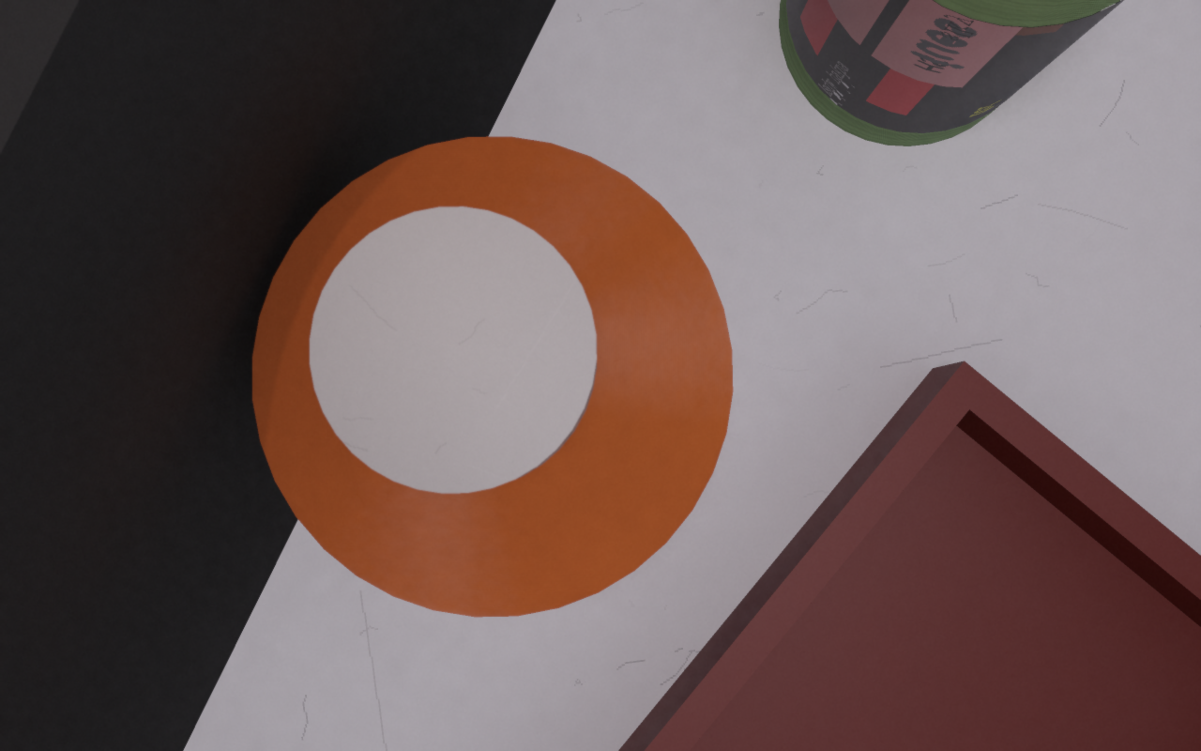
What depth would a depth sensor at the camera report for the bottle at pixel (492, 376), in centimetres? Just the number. 15.5
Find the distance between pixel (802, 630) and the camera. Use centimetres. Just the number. 33.5
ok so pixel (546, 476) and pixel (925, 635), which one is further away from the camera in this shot pixel (925, 635)
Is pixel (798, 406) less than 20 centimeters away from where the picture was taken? no
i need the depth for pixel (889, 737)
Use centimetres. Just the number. 33.4
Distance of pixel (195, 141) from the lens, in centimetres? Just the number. 16.3
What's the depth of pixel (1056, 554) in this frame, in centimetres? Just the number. 33.6
